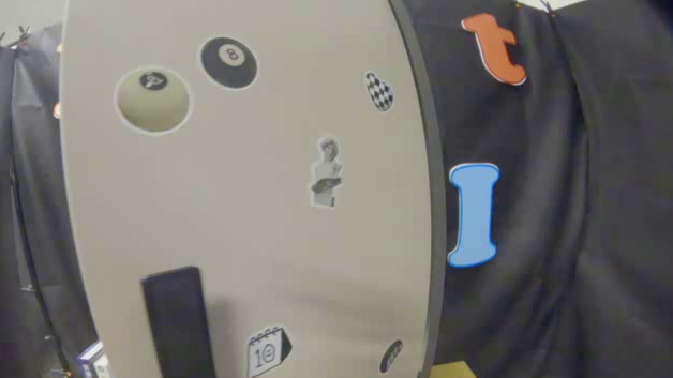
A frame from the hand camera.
(1) For the log: distance between the small box at (93, 371) and the point at (482, 75)?
[A] 2086 millimetres [B] 535 millimetres [C] 1325 millimetres [D] 842 millimetres
Solution: [C] 1325 millimetres
(2) Roughly how far is the point at (4, 303) from the point at (477, 232) in the actual scene?
[A] 1354 millimetres [B] 2906 millimetres
Solution: [A] 1354 millimetres
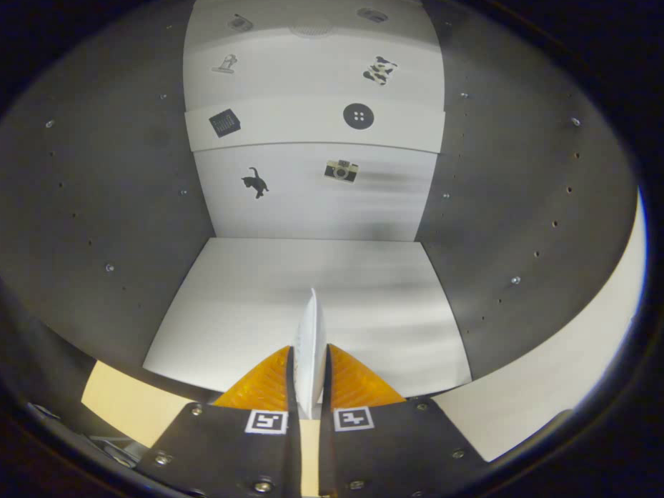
(3) For the log: distance between the round button at (358, 116) and the white back wall at (311, 205)?
[A] 163 millimetres [B] 98 millimetres [C] 272 millimetres [D] 454 millimetres
Solution: [A] 163 millimetres
(4) Roughly how far is the black cat at (255, 183) from the point at (238, 346) in the actual scene?
[A] 132 millimetres [B] 252 millimetres
Solution: [B] 252 millimetres
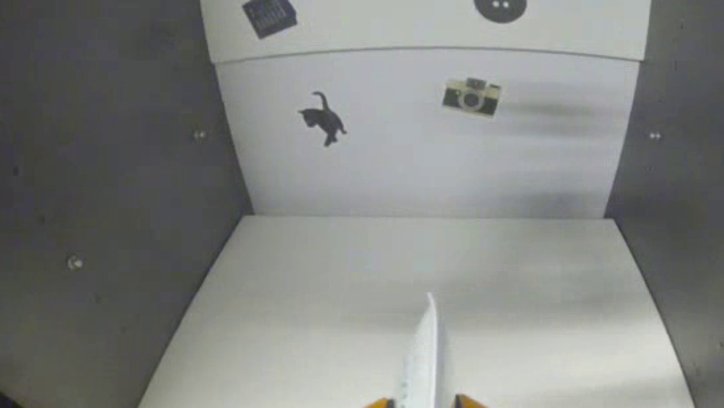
(5) For the log: distance between the white floor panel at (361, 324) and the white back wall at (425, 153)?
[A] 174 millimetres [B] 82 millimetres
Solution: [A] 174 millimetres
(6) Roughly how far is the point at (562, 90) from the point at (313, 36) in the actual scene?
[A] 945 millimetres [B] 566 millimetres [C] 339 millimetres [D] 203 millimetres
Solution: [D] 203 millimetres
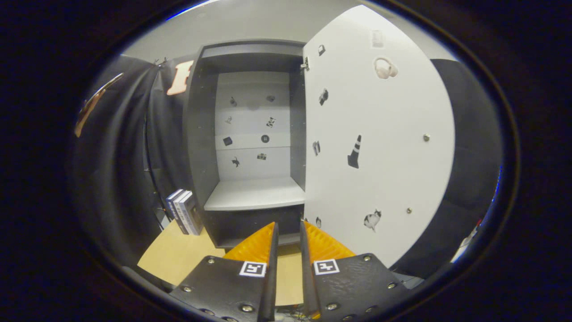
(7) For the log: distance between the point at (324, 193) and the dark cabinet at (196, 134)?
[A] 205 millimetres [B] 836 millimetres [C] 414 millimetres
Solution: [C] 414 millimetres
(8) Roughly how far is the pale shelf at (254, 194) from the point at (399, 114) in the actual scene?
[A] 495 millimetres [B] 704 millimetres
Solution: [A] 495 millimetres
